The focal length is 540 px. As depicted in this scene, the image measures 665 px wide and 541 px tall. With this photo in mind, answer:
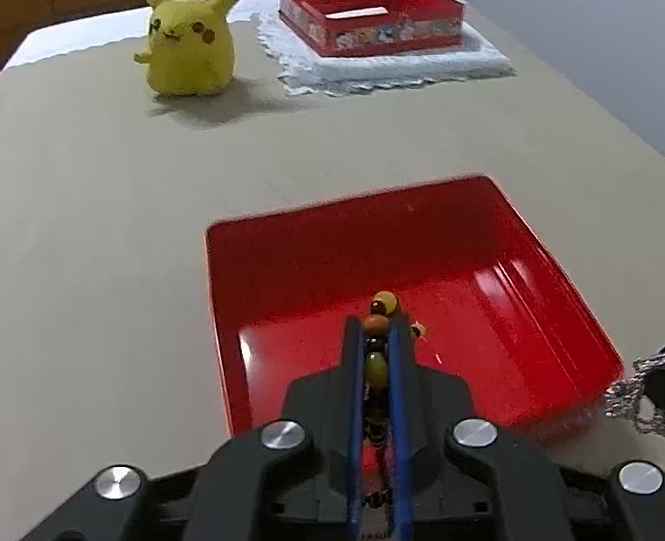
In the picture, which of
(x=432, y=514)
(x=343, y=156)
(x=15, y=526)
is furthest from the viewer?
(x=343, y=156)

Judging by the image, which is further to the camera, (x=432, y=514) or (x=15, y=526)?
(x=15, y=526)

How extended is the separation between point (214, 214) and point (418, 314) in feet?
0.761

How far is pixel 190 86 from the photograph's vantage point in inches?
26.97

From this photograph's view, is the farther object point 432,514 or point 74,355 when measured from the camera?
point 74,355

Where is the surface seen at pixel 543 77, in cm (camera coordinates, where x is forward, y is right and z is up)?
(76.0, 33.4, 29.9)

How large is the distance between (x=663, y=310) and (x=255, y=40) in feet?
2.467

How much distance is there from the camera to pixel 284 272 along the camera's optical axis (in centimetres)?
46.4

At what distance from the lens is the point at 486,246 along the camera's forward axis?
0.475 metres

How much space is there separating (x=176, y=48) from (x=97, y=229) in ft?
0.891

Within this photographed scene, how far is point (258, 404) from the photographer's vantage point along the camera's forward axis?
0.384m

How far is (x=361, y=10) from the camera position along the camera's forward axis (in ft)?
3.011

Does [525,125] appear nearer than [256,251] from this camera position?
No

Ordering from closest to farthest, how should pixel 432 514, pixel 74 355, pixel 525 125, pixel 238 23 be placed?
1. pixel 432 514
2. pixel 74 355
3. pixel 525 125
4. pixel 238 23

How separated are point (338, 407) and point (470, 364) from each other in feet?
1.074

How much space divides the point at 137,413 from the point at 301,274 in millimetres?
184

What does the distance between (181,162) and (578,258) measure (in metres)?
0.445

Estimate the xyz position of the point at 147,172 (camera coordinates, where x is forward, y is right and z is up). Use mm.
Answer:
(586, -216, 108)

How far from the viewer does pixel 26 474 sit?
33.4 centimetres

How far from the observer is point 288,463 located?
7.9cm

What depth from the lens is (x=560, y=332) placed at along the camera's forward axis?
0.393m

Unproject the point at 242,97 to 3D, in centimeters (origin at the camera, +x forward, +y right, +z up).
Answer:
(70.8, -12.8, 23.7)

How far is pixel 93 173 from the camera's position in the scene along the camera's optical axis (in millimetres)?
588
